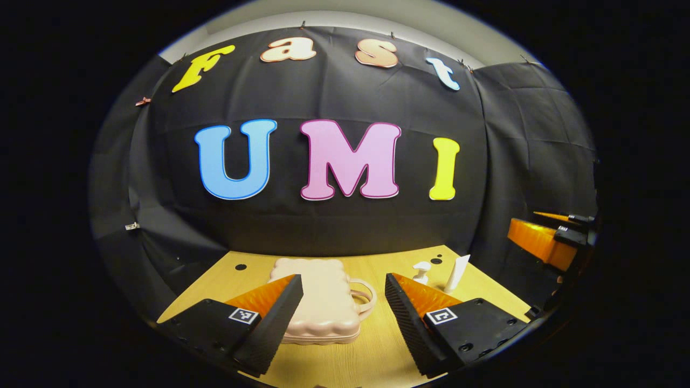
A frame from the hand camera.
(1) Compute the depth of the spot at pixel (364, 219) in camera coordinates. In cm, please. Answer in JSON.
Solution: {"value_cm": 67.2}
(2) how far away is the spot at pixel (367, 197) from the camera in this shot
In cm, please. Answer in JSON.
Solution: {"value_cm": 64.0}
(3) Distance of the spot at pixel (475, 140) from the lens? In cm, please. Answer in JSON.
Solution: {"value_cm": 67.7}
